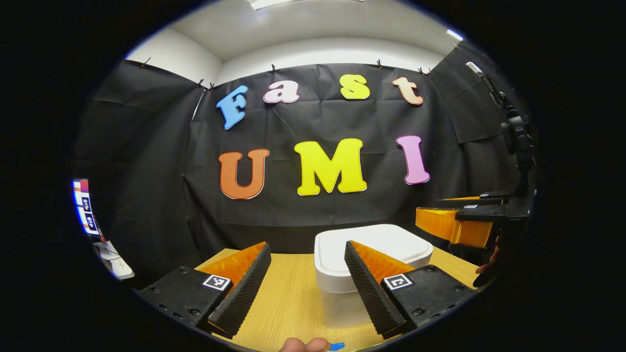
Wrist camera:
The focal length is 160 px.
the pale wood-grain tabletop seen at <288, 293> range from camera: 37.6 cm
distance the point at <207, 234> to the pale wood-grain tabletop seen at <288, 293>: 62.6 cm
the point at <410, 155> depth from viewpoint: 68.0 cm
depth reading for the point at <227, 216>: 72.4 cm
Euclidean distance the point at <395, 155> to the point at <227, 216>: 94.1 cm
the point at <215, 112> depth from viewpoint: 78.8 cm
